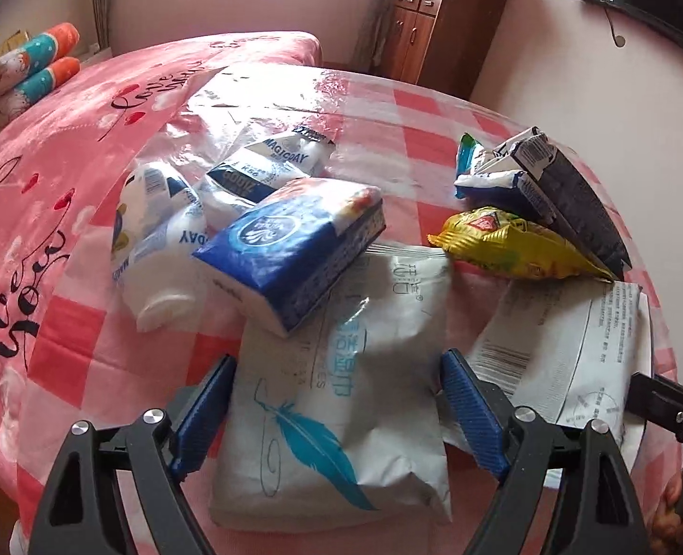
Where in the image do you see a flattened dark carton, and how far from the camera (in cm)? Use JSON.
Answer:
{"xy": [576, 196], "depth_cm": 12.1}

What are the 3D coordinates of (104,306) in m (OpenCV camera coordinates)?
(-0.130, 0.016, 0.120)

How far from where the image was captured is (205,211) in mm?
143

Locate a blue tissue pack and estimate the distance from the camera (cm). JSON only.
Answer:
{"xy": [291, 248], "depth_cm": 10.7}

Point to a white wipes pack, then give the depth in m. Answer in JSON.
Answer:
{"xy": [339, 395], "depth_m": 0.100}

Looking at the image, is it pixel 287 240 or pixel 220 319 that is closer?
pixel 287 240

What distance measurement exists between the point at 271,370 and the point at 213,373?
22 mm

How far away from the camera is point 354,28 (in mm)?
1655

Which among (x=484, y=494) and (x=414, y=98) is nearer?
(x=484, y=494)

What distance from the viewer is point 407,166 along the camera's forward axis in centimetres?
21.9

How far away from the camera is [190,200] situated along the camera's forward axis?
0.137 m

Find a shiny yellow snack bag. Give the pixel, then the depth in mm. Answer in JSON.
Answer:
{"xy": [509, 243], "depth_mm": 123}

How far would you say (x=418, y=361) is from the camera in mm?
113

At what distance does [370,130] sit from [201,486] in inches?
11.13

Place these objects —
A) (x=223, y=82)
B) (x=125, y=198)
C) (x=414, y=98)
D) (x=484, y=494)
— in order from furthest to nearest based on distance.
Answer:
(x=414, y=98), (x=223, y=82), (x=125, y=198), (x=484, y=494)

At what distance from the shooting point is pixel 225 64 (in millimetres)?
592

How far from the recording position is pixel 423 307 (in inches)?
4.88

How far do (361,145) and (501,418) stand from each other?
22.0 centimetres

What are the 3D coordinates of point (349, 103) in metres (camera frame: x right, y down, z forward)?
(0.008, -0.183, 0.269)

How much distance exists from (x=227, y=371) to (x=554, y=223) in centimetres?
17.9

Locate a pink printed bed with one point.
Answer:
(35, 158)

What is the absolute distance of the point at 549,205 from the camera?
126 mm
